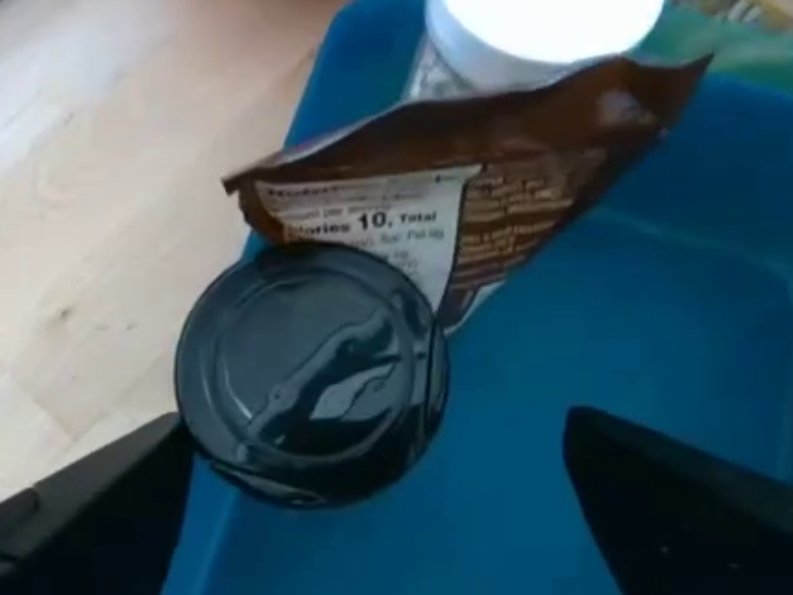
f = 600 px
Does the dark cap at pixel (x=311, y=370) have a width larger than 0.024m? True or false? true
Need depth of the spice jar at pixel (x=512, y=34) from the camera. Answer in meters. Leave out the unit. 0.107
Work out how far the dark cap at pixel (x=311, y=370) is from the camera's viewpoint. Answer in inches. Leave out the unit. 3.6
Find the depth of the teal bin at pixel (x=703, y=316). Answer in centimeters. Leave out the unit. 20.4
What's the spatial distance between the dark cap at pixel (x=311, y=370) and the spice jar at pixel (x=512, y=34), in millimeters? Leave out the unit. 71
